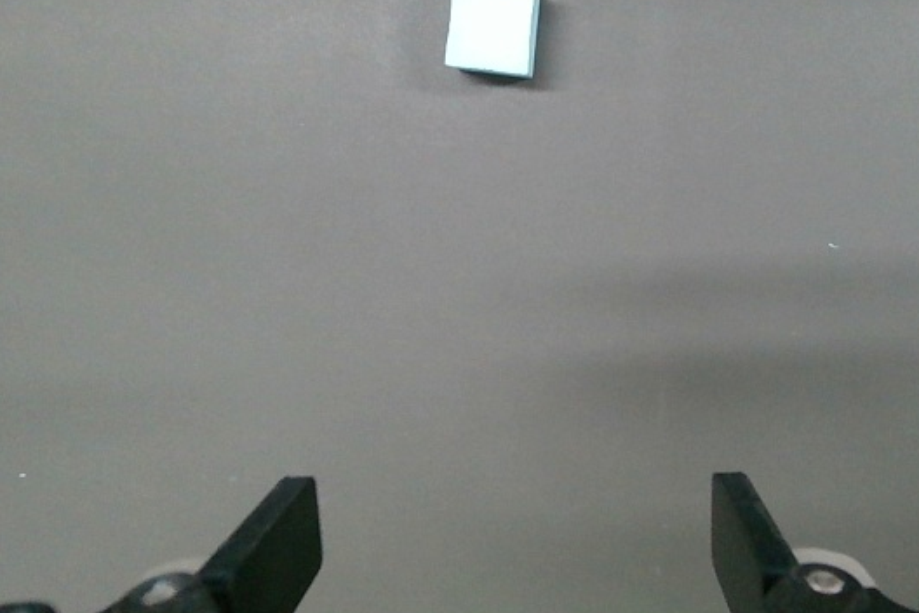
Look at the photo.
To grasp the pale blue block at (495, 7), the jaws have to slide left.
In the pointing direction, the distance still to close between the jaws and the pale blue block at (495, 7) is 31.1 cm.
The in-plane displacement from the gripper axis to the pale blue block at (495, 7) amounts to 3.5 cm to the left and 20.9 cm up.
